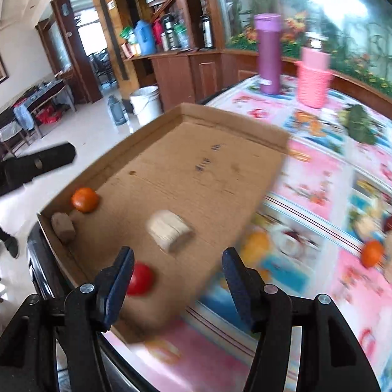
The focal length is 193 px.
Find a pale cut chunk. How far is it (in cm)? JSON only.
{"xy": [170, 230], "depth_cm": 16.5}
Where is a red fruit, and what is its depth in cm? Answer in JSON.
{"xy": [142, 279], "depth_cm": 14.7}
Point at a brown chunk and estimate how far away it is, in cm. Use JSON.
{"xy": [63, 227], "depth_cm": 20.0}
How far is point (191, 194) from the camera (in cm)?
22.5
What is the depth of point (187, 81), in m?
1.326
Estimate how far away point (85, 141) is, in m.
2.040
